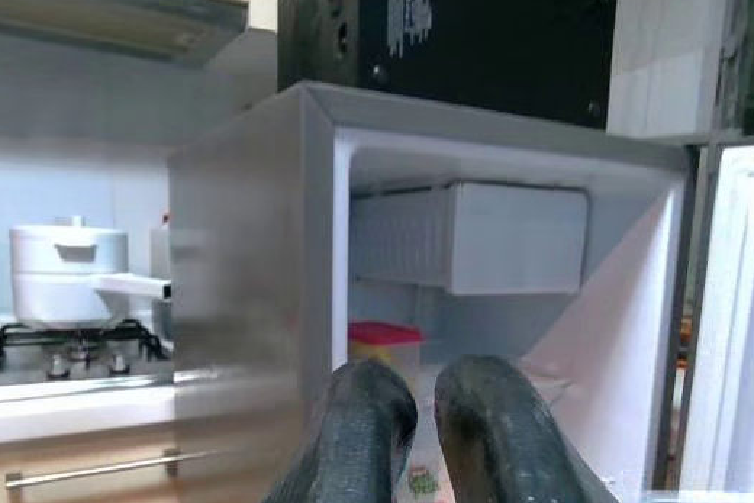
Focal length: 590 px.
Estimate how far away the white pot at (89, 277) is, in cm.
93.1
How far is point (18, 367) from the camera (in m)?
0.805
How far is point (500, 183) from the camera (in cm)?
54.6
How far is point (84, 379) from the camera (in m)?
0.769
